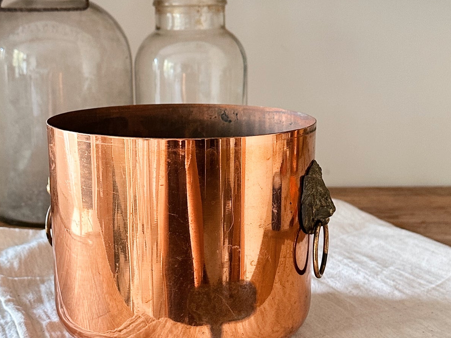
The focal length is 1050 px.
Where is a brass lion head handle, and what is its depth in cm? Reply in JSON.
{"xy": [315, 212], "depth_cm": 71.8}
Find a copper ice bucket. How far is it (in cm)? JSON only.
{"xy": [185, 229], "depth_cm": 67.3}
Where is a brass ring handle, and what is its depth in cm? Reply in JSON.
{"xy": [324, 249], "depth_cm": 74.7}
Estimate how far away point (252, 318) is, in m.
0.695
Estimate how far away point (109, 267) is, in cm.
69.0
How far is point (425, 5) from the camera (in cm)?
113.4
